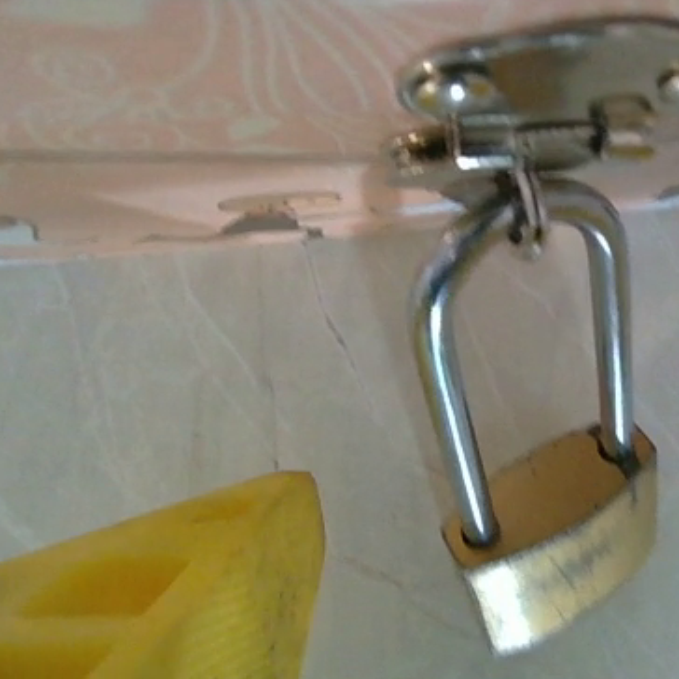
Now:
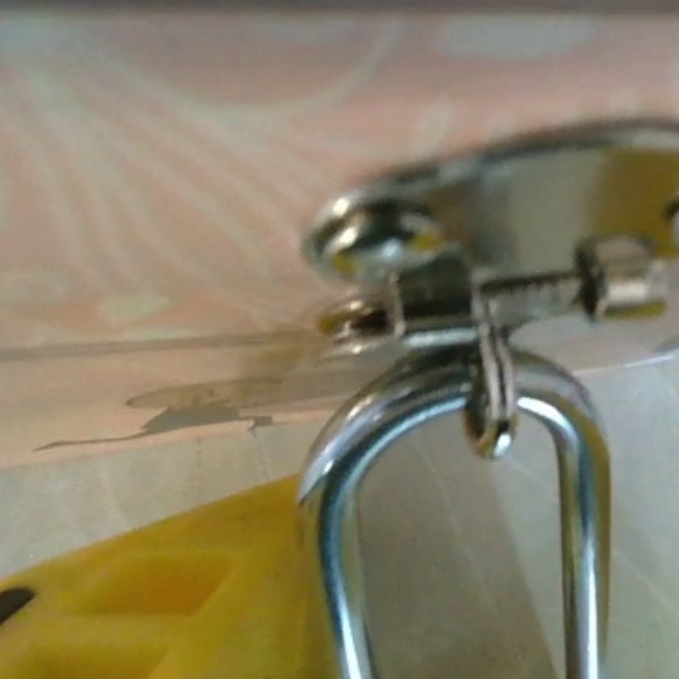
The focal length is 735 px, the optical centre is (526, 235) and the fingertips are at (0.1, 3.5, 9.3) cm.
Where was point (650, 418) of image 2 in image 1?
[646, 258]
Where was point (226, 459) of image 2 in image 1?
[281, 266]
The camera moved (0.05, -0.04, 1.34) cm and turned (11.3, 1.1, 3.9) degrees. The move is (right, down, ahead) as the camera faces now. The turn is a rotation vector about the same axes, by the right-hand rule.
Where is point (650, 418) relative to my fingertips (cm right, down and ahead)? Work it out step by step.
In image 1: (646, 258)
Lens distortion: small
Corrected for the turn = (646, 258) rotated by (-11.3, -1.1, -3.9) degrees = (641, 397)
Shift in y = 397 − 418 = -21 px
Pixels from centre = 397 − 235 = 162 px
Depth = (focal length × move down − pixels from centre × move ahead) / shift = (735 × (-0.04) − 162 × 1.34) / (-21) = (-29.4 − 217.08) / (-21) = -246.48 / (-21) = 11.7 cm
Right of the camera = (x − centre x) × depth / focal length = (650 − 526) × 11.7 / 735 = 2.0 cm
Down from the camera = (y − centre y) × depth / focal length = (418 − 235) × 11.7 / 735 = 2.9 cm
From the fingertips = (right, down, depth) − fingertips = (2.0, 2.9, 11.7) − (0.1, 3.5, 9.3) = (1.9, -0.6, 2.4) cm
Would the fingertips close on that exact spot? no
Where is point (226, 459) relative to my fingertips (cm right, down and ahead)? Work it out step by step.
In image 1: (281, 266)
Lens distortion: small
Corrected for the turn = (281, 266) rotated by (-11.3, -1.1, -3.9) degrees = (265, 433)
Shift in x = 265 − 226 = 39 px
Pixels from centre = 265 − 526 = -261 px
Depth = (focal length × move right − pixels from centre × move ahead) / shift = (735 × 0.05 − (-261) × 1.34) / 39 = (36.75 − (-349.74)) / 39 = 386.49 / 39 = 9.9 cm
Right of the camera = (x − centre x) × depth / focal length = (226 − 526) × 9.9 / 735 = -4.0 cm
Down from the camera = (y − centre y) × depth / focal length = (459 − 235) × 9.9 / 735 = 3.0 cm
From the fingertips = (right, down, depth) − fingertips = (-4.0, 3.0, 9.9) − (0.1, 3.5, 9.3) = (-4.1, -0.5, 0.6) cm
Would the fingertips close on that exact spot? maybe
